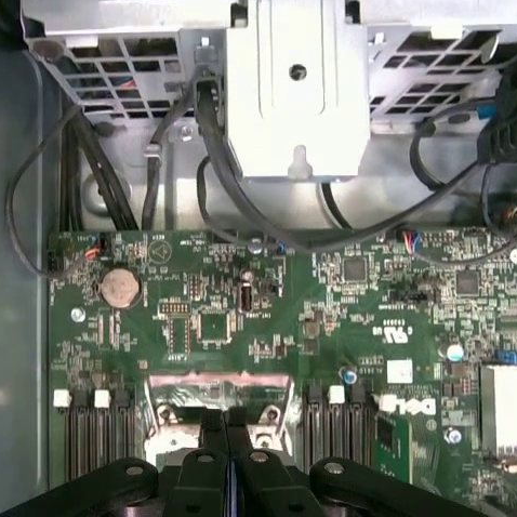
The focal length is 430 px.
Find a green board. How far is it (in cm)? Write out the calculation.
Position in the image: (367, 310)
Edges: (49, 357), (477, 372)
Span in the image = √((477 - 49)² + (372 - 357)²) = 428 px
Real span ≈ 22.4 cm
Distance = focal length × real span / span in the image = 430 × 22.4 / 428 = 22.5 cm
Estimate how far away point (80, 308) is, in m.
0.228
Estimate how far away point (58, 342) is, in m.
0.228
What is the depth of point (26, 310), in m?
0.210
